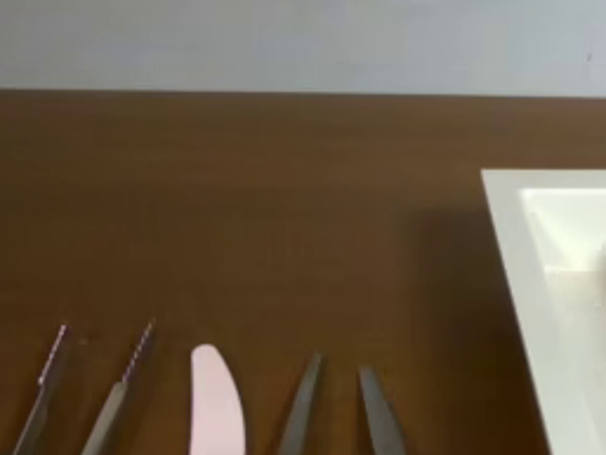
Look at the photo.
Q1. Is the spot at [444, 41] out past 20 cm from the camera? True or false?
A1. True

Q2. I'd like the distance from the camera to the spot at [409, 218].
A2. Approximately 45.9 cm

Q3. From the camera's point of view, is the spot at [291, 345] more than 60 cm away? True or false?
A3. False

Q4. Given the spot at [369, 418] and the spot at [67, 50], return the one farther from the camera.
A4. The spot at [67, 50]

